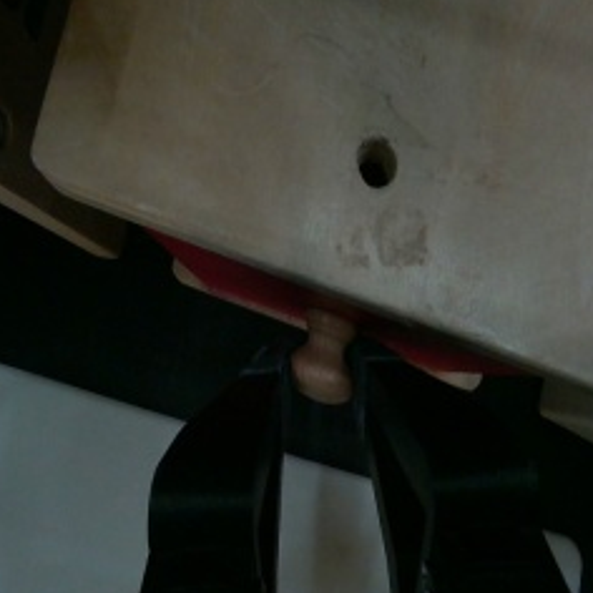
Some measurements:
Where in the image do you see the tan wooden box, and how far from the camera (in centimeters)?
column 358, row 162, 9.1 centimetres
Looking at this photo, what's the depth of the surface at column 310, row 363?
~12.7 centimetres
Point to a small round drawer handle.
column 322, row 363
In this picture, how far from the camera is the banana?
no banana visible
